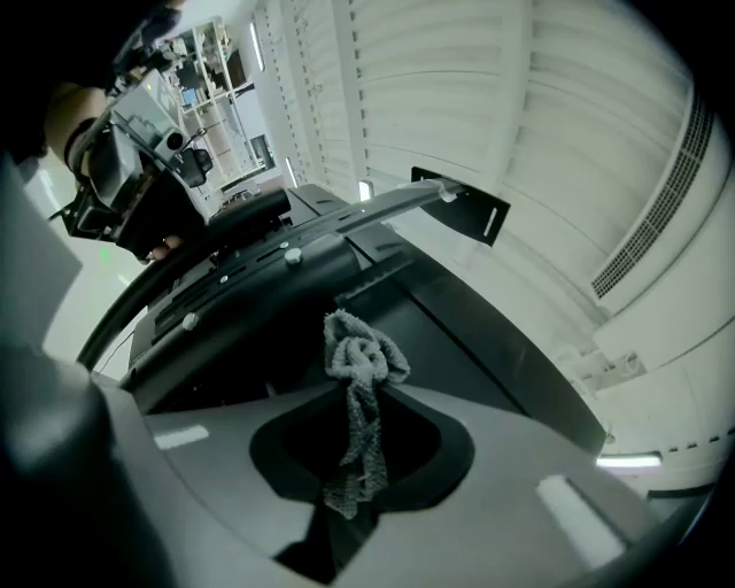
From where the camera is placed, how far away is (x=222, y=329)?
9.6cm

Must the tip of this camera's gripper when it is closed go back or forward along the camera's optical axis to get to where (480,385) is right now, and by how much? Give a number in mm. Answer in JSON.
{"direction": "forward", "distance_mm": 72}

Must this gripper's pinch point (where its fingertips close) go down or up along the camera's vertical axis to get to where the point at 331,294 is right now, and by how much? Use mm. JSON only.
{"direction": "up", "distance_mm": 53}

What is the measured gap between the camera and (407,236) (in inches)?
87.81

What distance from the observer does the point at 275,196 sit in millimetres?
237

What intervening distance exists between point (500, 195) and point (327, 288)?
154.0 centimetres

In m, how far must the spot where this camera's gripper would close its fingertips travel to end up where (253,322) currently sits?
0.078

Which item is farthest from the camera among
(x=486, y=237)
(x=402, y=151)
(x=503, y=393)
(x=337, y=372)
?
(x=402, y=151)

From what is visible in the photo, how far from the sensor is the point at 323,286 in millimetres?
122

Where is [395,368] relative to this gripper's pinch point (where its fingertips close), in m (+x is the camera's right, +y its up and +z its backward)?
(0.026, 0.003, -0.006)

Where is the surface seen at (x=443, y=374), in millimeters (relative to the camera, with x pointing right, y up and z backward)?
(91, -98, -190)

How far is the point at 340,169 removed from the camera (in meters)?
2.592

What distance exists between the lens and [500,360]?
0.652 feet

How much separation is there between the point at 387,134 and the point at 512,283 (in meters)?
1.953

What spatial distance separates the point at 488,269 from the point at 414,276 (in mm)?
1582

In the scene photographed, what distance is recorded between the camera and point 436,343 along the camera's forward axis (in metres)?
0.216

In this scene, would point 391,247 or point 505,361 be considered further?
point 391,247

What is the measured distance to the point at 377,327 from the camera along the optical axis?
0.232m

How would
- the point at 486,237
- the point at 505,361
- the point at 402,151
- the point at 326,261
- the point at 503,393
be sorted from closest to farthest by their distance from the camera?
1. the point at 326,261
2. the point at 503,393
3. the point at 505,361
4. the point at 486,237
5. the point at 402,151

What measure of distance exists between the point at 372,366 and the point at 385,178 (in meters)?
2.386

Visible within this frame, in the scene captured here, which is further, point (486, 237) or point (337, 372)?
point (486, 237)

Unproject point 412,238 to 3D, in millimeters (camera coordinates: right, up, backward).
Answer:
(578, 728, -2159)

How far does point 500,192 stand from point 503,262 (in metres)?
0.589

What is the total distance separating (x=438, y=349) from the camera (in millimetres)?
211

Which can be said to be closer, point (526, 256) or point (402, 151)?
point (526, 256)

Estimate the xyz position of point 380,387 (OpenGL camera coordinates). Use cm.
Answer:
(0.7, -5.4, -9.4)
